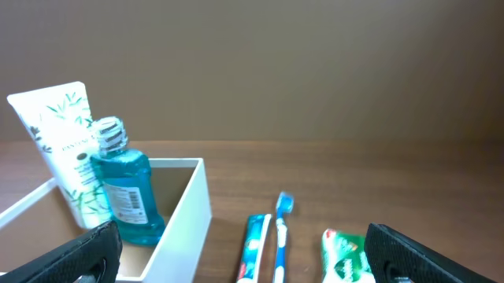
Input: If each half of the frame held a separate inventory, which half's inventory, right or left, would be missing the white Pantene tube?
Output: Right.
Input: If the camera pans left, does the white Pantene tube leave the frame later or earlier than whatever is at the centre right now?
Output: Later.
